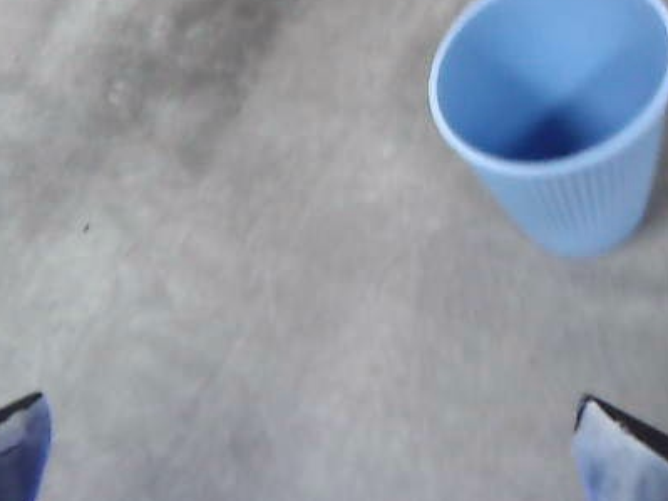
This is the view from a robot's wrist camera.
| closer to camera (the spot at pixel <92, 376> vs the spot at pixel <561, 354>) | spot at pixel <561, 354> |
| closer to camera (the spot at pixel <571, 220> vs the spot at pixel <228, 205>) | spot at pixel <571, 220> |
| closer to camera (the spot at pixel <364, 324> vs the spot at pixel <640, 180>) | spot at pixel <640, 180> |
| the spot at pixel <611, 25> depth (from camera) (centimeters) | 29 |
